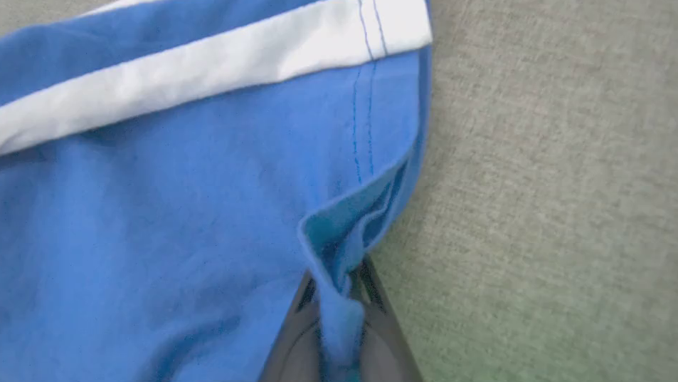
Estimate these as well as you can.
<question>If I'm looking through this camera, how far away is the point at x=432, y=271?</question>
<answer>4.1 in</answer>
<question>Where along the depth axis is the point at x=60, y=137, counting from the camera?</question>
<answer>6.0 in</answer>
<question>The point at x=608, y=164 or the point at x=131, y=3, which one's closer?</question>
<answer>The point at x=608, y=164</answer>
